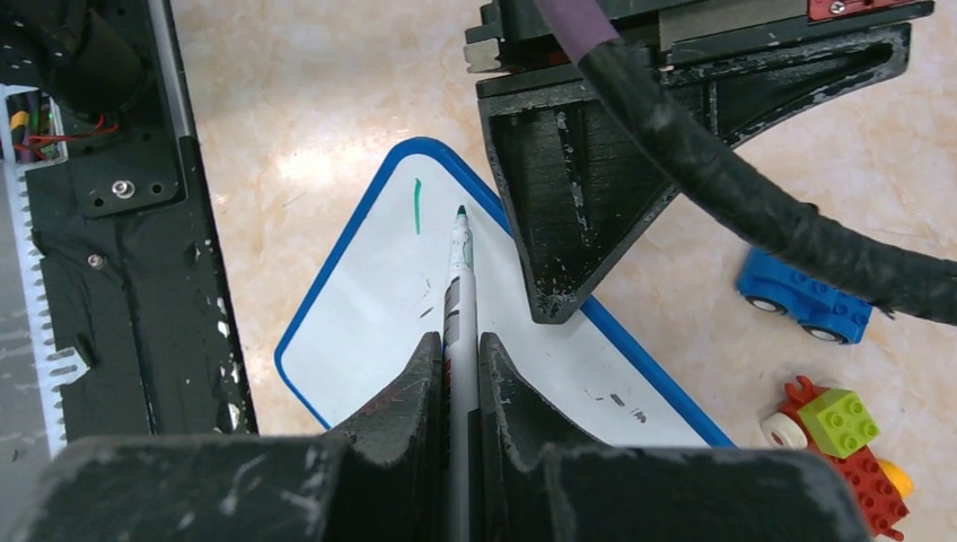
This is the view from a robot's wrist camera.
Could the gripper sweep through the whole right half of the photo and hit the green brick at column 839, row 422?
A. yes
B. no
A

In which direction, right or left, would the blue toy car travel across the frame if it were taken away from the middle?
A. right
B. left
A

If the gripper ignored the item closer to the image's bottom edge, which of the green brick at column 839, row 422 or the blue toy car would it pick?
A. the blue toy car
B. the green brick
A

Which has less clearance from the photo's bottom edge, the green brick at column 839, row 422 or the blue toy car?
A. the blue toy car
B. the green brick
B

